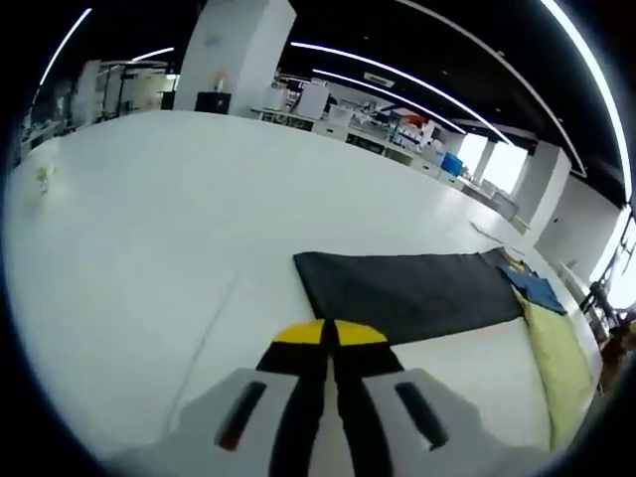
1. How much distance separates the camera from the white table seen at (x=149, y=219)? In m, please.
0.144 m
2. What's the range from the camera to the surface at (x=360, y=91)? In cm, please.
545.4 cm
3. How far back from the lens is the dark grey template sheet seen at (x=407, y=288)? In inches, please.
7.0 in
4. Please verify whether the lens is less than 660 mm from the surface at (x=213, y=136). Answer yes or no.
Yes
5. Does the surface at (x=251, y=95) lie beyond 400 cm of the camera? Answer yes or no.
No
